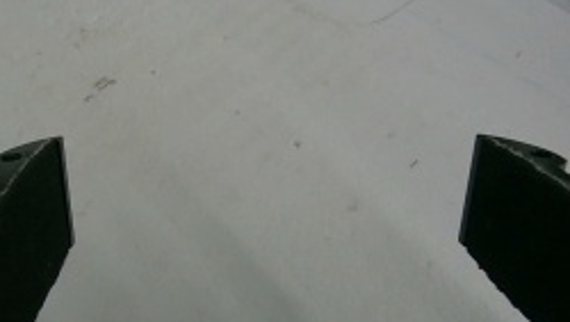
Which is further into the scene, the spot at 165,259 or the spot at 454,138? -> The spot at 454,138.
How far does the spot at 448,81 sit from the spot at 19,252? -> 19.3 cm.
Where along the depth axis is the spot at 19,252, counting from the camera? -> 7.5 cm.
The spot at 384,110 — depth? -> 20.8 cm.
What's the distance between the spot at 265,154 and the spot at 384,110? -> 5.5 cm.
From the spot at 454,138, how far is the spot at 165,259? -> 12.2 cm.
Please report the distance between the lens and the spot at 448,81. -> 22.4 cm.
